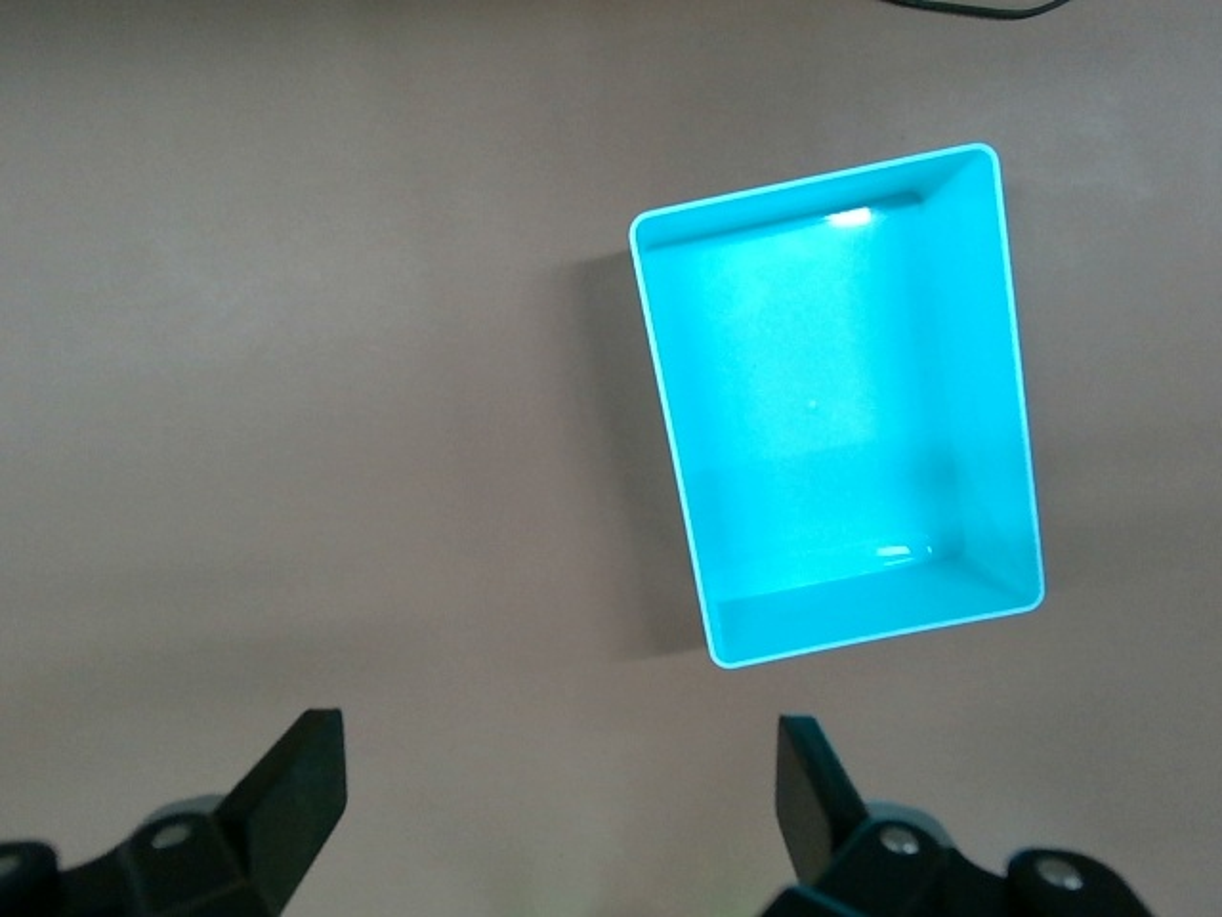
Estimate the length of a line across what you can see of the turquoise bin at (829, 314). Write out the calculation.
Real span ≈ 25.1 cm
Edge pixels: (670, 441), (1021, 373)
Span in pixels = √((1021 - 670)² + (441 - 373)²) = 358 px
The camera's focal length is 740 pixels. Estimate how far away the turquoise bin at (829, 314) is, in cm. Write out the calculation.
Distance = focal length · real span / span in pixels = 740 · 25.1 / 358 = 51.9 cm
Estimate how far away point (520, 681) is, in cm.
63.3
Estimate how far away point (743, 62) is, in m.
0.548
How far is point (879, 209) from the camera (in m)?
0.560
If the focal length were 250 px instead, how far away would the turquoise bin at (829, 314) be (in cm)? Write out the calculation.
Distance = focal length · real span / span in pixels = 250 · 25.1 / 358 = 17.5 cm
